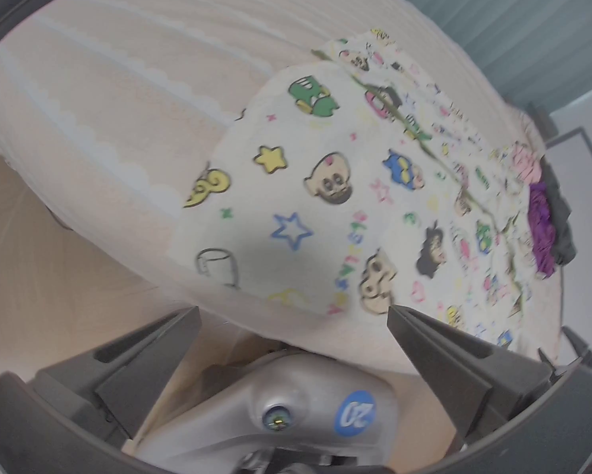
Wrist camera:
- Which is the more faraway one, the surface at (129, 340) or the surface at (216, 50)? Tell me briefly.
- The surface at (216, 50), I'd say.
- Along the optical axis, what's the offset from the surface at (427, 278) to the surface at (436, 144)? Tell me briefly.
- About 1.8 inches.
- How big is the depth gap between the surface at (457, 273) and the surface at (146, 247)? Answer in a sentence.
- It's 3.4 inches farther away.
